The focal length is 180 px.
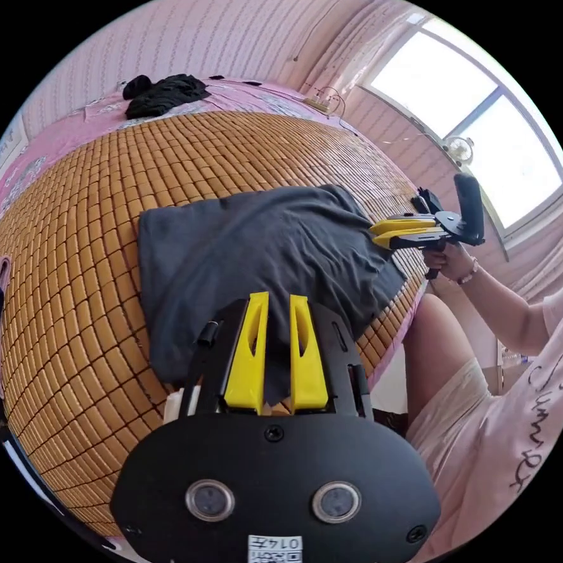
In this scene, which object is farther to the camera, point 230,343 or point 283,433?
point 230,343

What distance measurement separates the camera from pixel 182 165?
10.82 inches

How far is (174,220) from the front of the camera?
0.219 m

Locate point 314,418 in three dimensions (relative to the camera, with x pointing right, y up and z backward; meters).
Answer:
(0.011, -0.044, -0.047)

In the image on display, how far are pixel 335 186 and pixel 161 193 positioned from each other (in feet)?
1.241

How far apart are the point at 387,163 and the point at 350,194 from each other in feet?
2.452

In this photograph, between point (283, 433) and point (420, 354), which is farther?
point (420, 354)

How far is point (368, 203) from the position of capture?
446mm

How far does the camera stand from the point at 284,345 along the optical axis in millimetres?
204

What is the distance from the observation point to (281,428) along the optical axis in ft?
0.145

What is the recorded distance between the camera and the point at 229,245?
0.769 feet

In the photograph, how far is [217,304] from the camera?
0.197 meters

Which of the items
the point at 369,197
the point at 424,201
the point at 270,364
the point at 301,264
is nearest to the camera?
the point at 270,364

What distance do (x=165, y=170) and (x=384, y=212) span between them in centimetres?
57.2

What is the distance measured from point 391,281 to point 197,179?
43.1 cm

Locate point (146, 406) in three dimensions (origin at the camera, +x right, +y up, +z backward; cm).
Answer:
(-14.5, -12.9, -12.6)

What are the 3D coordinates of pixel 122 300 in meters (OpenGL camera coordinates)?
(-0.185, -0.019, -0.158)

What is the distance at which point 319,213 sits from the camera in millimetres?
333

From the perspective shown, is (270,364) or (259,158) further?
(259,158)

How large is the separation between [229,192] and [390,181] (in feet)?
2.505

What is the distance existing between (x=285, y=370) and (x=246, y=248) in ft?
0.543

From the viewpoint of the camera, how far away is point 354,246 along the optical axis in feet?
1.084

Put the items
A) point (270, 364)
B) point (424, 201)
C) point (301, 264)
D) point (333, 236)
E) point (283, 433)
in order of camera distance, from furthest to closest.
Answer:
1. point (424, 201)
2. point (333, 236)
3. point (301, 264)
4. point (270, 364)
5. point (283, 433)
